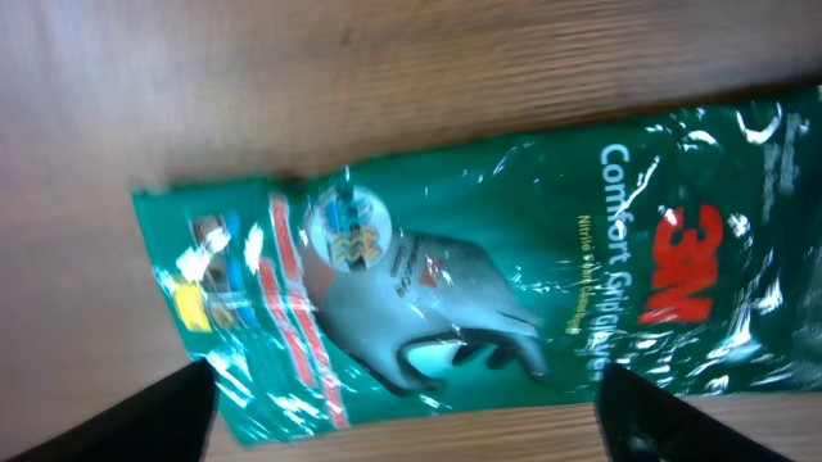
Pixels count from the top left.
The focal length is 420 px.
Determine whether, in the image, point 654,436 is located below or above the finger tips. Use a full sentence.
In the image, point 654,436 is below the finger tips.

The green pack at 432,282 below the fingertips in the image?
No.

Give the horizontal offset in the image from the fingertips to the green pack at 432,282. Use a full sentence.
The sideways correction needed to align the end effector with the green pack at 432,282 is 9 mm right.

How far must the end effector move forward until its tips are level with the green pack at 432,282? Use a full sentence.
Along the tool axis, the green pack at 432,282 sits beyond the tool tip by 67 mm.

